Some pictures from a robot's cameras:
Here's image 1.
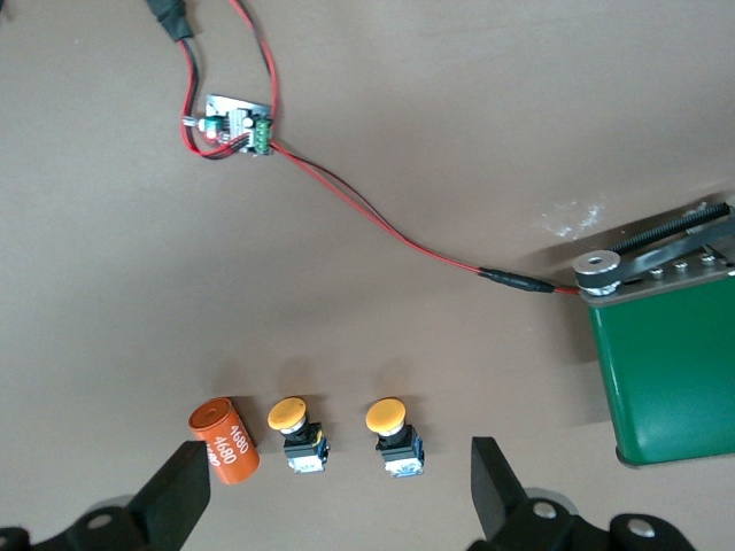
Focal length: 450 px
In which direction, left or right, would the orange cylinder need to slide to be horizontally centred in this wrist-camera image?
right
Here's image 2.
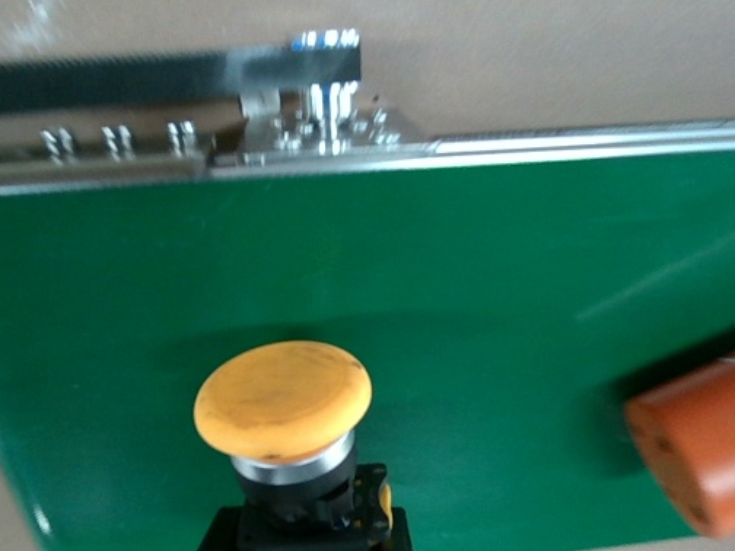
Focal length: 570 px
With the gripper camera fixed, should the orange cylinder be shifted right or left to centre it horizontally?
left
